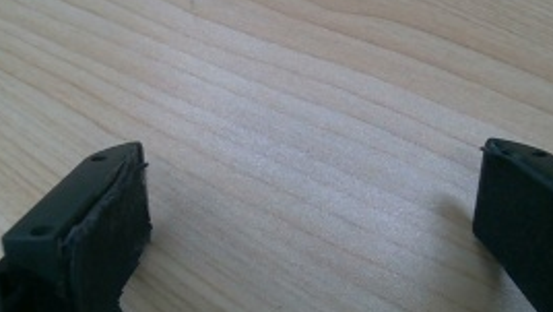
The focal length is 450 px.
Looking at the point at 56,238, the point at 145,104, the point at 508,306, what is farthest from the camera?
the point at 145,104

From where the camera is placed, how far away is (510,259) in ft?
0.266

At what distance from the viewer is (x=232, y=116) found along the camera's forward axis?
0.388 feet

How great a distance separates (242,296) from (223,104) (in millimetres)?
49

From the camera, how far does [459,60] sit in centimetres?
12.7

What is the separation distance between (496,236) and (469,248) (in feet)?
0.058

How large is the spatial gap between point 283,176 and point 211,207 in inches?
0.75

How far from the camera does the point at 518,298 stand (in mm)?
99

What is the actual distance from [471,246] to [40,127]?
0.111 meters

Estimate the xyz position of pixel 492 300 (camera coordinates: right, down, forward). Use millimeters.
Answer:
(47, 31, 99)

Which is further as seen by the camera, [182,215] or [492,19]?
[492,19]

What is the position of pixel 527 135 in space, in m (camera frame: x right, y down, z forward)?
(0.066, -0.006, 0.117)

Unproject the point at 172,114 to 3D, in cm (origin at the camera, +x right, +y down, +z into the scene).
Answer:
(-2.7, -1.1, 11.8)

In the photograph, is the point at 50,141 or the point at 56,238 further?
the point at 50,141

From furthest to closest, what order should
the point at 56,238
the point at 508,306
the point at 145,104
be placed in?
the point at 145,104 > the point at 508,306 > the point at 56,238

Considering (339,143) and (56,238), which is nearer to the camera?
(56,238)

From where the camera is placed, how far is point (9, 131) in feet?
0.380

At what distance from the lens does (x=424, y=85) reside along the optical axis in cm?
12.3

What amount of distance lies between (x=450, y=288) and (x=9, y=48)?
134 mm

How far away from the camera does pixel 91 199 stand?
6.8 cm

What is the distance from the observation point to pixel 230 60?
0.126 metres

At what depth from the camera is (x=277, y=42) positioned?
130 millimetres

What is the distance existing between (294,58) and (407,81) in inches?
1.27
